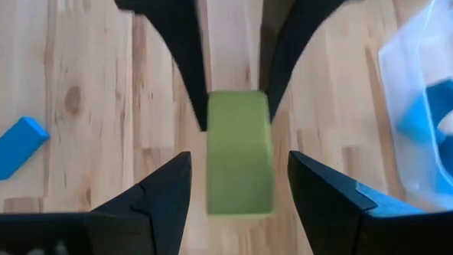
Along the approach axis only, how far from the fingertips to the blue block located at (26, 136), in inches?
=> 5.2 in
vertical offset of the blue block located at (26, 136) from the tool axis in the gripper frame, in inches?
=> 1.9 in down
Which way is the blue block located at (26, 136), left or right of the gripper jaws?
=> Left
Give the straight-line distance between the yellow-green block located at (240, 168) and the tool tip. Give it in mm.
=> 4 mm
